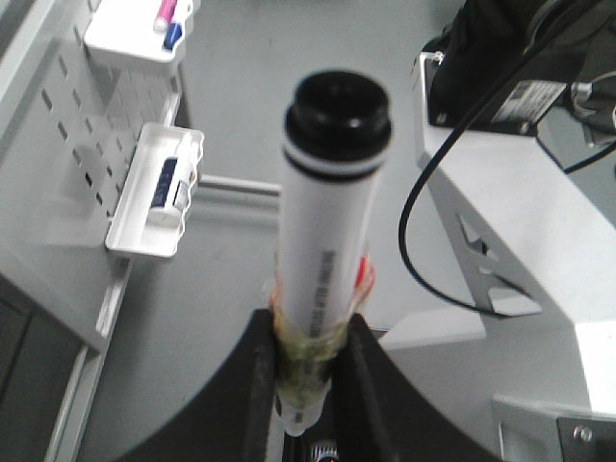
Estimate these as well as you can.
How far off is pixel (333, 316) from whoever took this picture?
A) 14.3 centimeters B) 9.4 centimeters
B
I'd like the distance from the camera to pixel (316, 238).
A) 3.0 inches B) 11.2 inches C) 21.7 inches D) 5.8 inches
A
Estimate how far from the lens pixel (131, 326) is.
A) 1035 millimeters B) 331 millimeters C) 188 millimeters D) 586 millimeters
A
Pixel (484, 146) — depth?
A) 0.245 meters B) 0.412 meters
B
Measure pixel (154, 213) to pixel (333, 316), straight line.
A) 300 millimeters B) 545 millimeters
B
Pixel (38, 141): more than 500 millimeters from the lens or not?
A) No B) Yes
A
